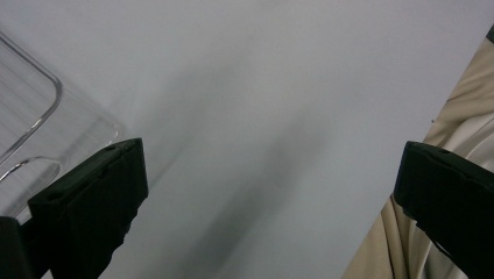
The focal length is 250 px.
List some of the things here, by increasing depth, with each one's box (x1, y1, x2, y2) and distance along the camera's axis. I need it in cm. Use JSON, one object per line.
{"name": "beige cloth", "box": [344, 40, 494, 279], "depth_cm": 23.5}
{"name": "white cloth", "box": [424, 113, 494, 279], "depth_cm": 25.2}

